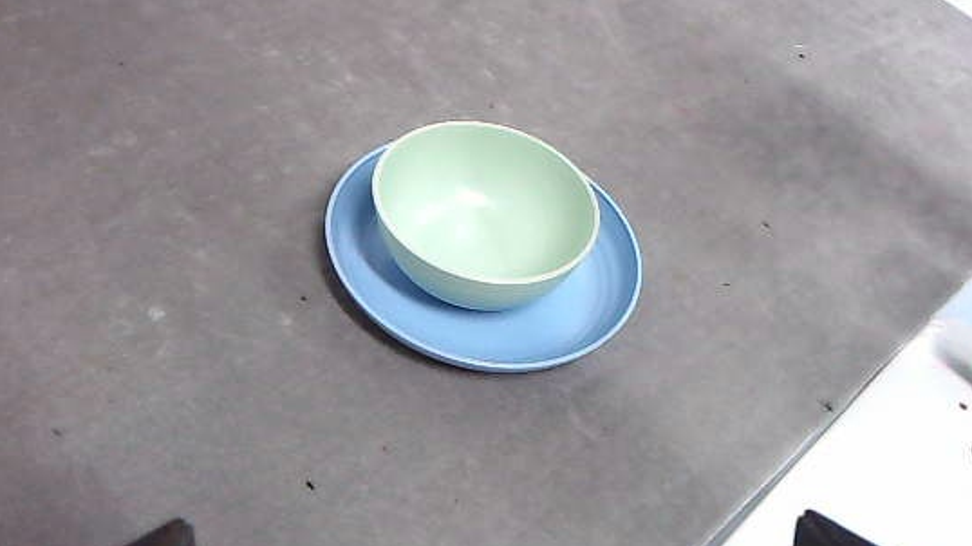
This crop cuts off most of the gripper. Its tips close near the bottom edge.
- How much farther forward along the gripper's pointing direction is the bowl at pixel (485, 214) than the fingertips?
- About 0.441 m.
- Determine whether the plate at pixel (604, 295) is positioned to the right of the gripper in the frame.
- Yes.
- What's the along-axis gap between the gripper tips and the plate at pixel (604, 295)?
- About 0.388 m.
